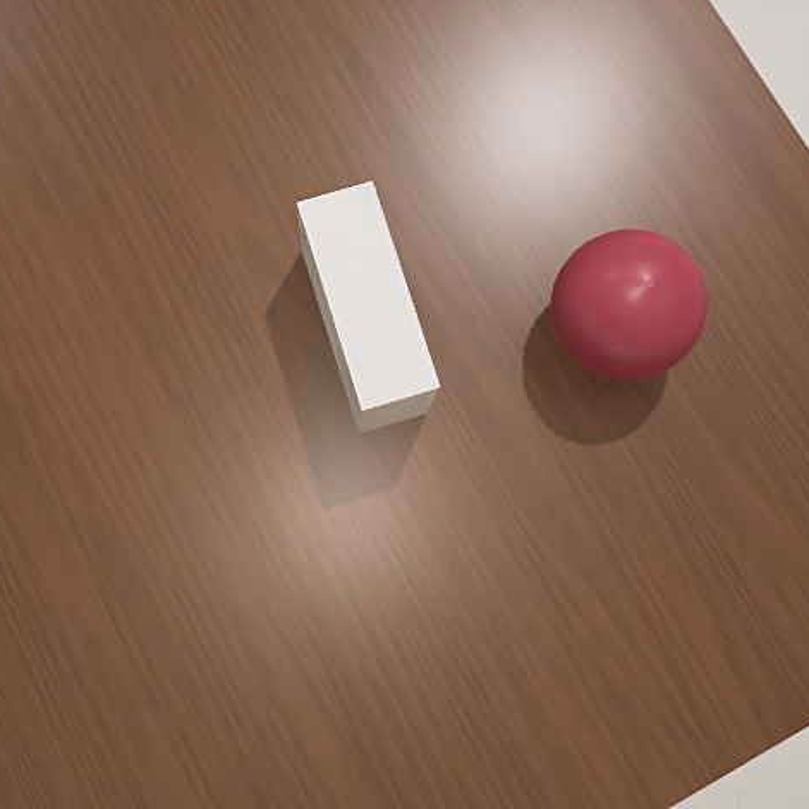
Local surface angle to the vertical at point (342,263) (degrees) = 90
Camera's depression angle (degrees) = 79
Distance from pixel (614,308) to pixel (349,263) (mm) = 90
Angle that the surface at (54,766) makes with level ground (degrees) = 0
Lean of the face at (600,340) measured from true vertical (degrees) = 34
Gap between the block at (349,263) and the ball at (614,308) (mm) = 50
